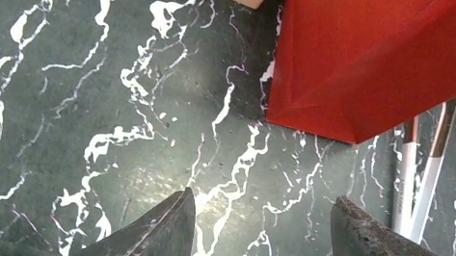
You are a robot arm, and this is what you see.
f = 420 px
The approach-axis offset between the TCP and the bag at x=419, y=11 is 0.139 m.
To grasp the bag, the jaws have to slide right.
